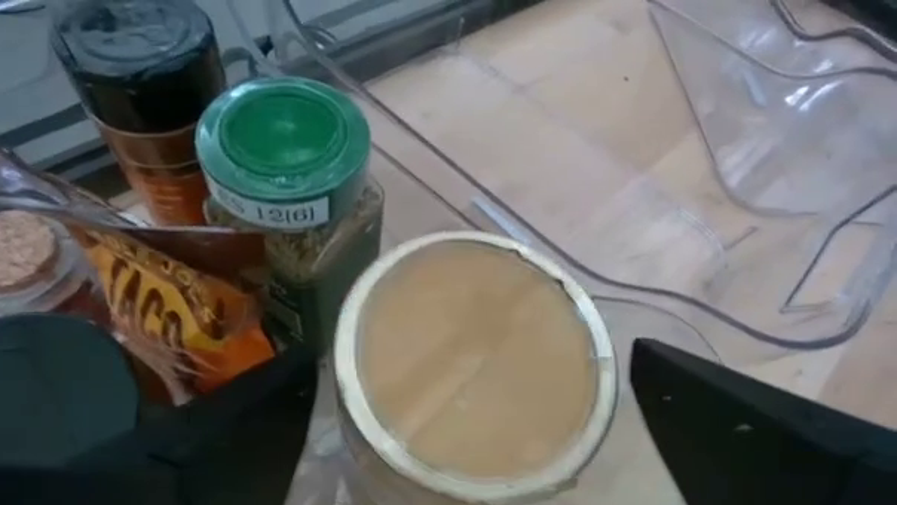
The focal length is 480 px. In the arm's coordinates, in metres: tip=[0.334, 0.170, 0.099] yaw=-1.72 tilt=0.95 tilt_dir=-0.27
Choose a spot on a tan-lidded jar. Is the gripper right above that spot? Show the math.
Tan-lidded jar: at (475, 370)
Where the gripper would land: (470, 356)
Offset right in the picture ~ 0.000 m
Offset up in the picture ~ -0.005 m
Picture right, in the arm's axes = (cos(yaw), sin(yaw)) = (cos(-1.72), sin(-1.72)) = (-0.149, -0.989)
Picture up, in the arm's axes = (-sin(yaw), cos(yaw)) = (0.989, -0.149)
Move = offset right * picture right + offset up * picture up = 0.000 * (-0.149, -0.989) + (-0.005) * (0.989, -0.149) = (-0.005, 0.001) m
New position = tip + move = (0.334, 0.170) + (-0.005, 0.001) = (0.329, 0.171) m
Distance to move = sqrt((-0.005)**2 + 0.001**2) = 0.005 m
Lined up (within 0.02 m)? 0.005 < 0.02, so yes
